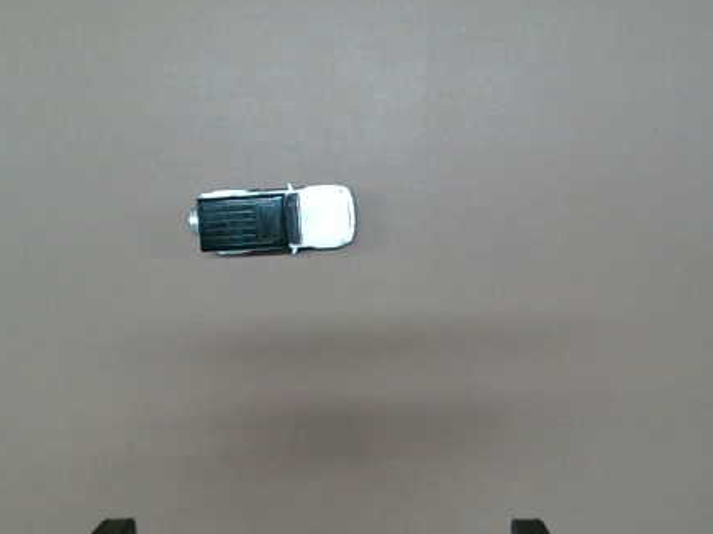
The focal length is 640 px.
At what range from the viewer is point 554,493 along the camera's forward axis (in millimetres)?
568

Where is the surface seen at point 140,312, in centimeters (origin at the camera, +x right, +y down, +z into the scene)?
(-19.0, 4.0, 55.9)

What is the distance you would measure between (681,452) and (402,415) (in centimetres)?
25.5

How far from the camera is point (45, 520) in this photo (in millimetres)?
584

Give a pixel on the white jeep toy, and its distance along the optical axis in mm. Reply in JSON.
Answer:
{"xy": [276, 220], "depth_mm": 505}

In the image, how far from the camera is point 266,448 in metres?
0.57

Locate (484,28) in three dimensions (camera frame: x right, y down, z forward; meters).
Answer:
(0.105, -0.195, 0.524)

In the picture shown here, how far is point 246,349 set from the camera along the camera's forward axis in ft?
1.84

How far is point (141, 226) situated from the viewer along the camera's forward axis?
55.1 centimetres

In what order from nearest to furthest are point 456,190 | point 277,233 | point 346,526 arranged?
point 277,233 → point 456,190 → point 346,526

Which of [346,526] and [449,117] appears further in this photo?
[346,526]

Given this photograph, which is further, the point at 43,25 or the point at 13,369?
the point at 13,369

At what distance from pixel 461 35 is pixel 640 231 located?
0.22 metres

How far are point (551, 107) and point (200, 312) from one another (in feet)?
1.13

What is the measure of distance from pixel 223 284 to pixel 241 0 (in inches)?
9.26

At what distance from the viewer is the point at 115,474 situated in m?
0.58

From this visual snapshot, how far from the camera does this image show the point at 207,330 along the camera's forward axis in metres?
0.56

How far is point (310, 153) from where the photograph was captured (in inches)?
21.27
